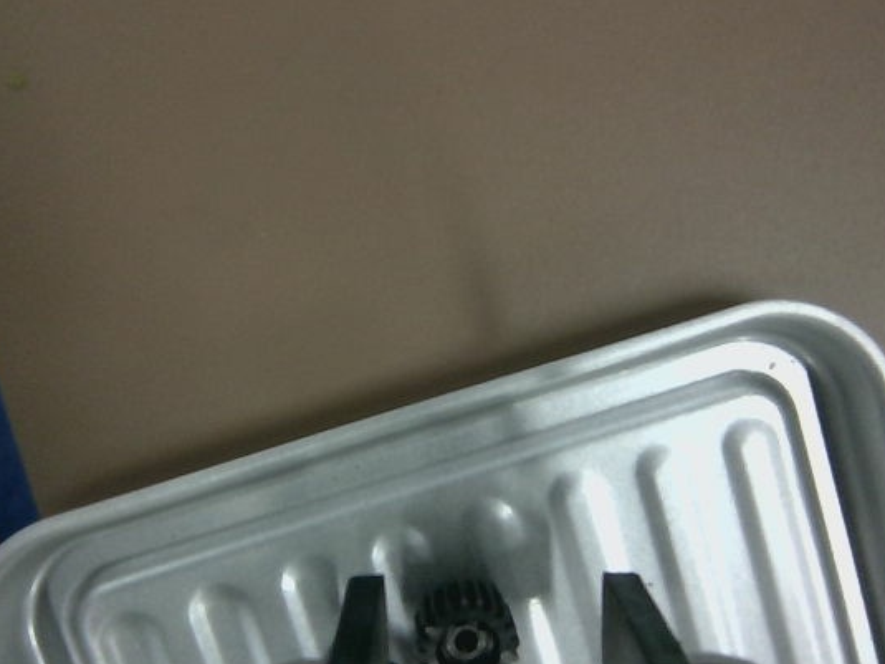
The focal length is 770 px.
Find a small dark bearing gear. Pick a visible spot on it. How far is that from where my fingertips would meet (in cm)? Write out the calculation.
Where the fingertips would meet: pixel (493, 618), depth ≈ 16.0 cm
Small dark bearing gear: pixel (464, 623), depth ≈ 15.8 cm
Forward = object depth - fingertip depth = 15.8 - 16.0 = -0.2 cm
Right of the fingertips ≈ -0.6 cm
Down from the fingertips ≈ 0.0 cm
Straight-line distance = √(forward² + right² + down²) = √((-0.2)² + (-0.6)² + 0.0²) = 0.6 cm
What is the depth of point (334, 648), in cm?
12.7
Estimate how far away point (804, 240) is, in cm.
17.1
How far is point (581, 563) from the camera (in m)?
0.169
